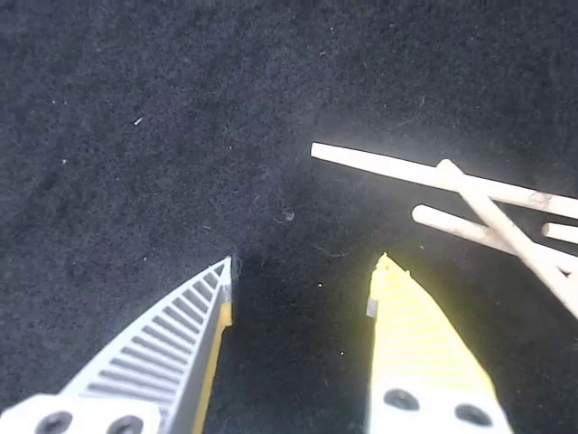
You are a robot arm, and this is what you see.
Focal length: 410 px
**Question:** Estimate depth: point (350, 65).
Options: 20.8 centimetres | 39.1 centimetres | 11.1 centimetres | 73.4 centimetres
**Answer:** 11.1 centimetres

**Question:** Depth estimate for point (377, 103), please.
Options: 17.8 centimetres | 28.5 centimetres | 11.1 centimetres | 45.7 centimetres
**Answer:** 11.1 centimetres

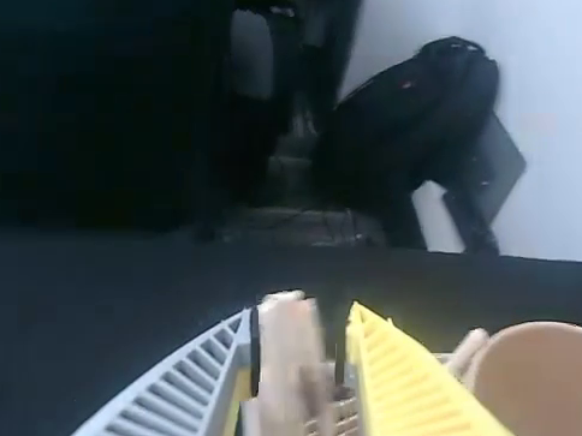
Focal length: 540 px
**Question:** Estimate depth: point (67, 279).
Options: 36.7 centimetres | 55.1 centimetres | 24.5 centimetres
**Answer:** 36.7 centimetres

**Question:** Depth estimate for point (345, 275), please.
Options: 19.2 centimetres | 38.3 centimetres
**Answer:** 38.3 centimetres

